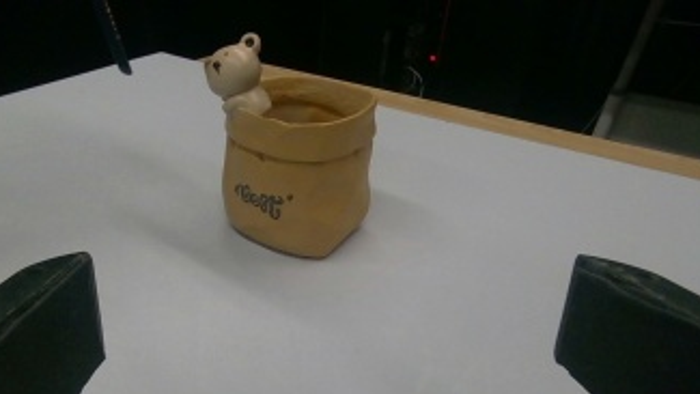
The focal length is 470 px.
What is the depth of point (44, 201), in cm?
31.3
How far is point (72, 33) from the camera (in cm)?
87.7
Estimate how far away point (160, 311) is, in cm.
22.8
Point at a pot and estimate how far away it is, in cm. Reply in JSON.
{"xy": [298, 177], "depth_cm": 22.7}
